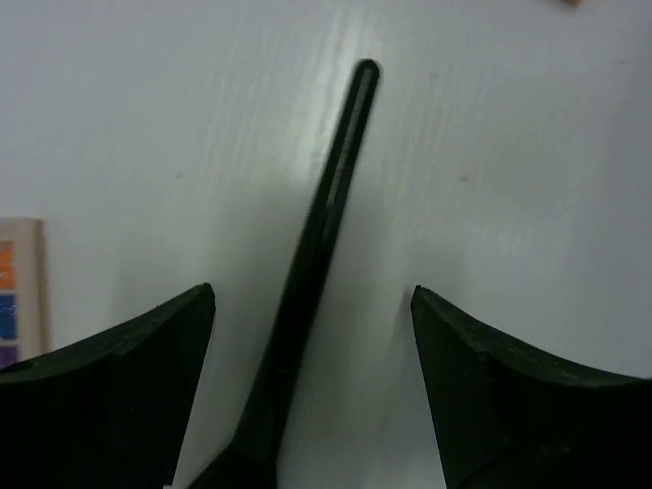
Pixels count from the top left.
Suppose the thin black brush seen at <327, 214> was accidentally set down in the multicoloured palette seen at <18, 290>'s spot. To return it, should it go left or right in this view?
right
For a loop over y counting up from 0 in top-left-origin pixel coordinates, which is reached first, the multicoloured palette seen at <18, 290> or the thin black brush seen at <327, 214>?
the thin black brush
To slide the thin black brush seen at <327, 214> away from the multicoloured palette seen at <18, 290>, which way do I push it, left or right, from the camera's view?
right
